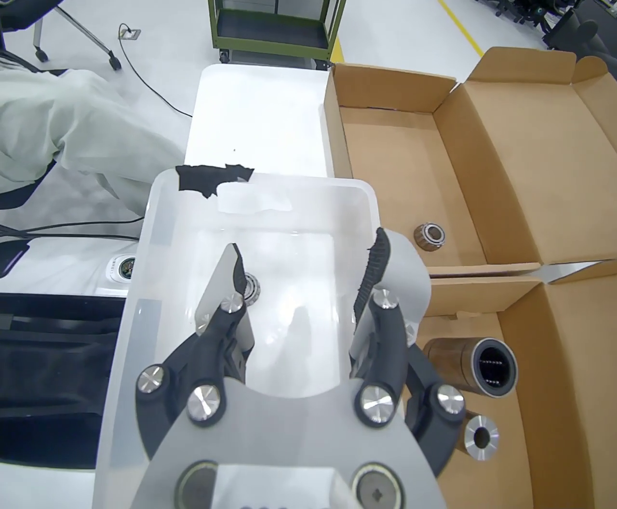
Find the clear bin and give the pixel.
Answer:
(159, 218)

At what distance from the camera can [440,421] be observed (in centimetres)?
6.2

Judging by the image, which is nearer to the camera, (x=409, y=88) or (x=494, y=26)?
(x=409, y=88)

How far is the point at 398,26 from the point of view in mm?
1650

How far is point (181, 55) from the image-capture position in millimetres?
1229

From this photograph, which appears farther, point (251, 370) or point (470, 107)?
point (470, 107)

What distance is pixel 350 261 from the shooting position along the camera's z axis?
25.2 centimetres

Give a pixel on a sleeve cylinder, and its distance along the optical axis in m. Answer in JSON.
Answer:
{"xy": [469, 367], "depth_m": 0.190}

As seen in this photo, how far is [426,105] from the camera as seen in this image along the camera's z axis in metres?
0.386

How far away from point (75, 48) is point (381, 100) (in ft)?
5.947

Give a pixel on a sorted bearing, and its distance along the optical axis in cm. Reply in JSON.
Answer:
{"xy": [429, 235], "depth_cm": 29.4}

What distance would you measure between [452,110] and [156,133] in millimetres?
588

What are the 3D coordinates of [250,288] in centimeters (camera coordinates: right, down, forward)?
(-5.5, 4.6, 25.0)

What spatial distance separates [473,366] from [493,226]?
0.666ft

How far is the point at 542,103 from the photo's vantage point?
1.047 ft

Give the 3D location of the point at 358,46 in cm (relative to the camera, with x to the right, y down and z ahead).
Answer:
(38.1, -131.8, 145.8)

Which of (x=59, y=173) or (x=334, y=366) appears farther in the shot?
(x=59, y=173)

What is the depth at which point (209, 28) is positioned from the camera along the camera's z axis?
1360mm

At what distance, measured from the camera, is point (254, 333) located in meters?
0.248

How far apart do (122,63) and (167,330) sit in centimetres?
162.0
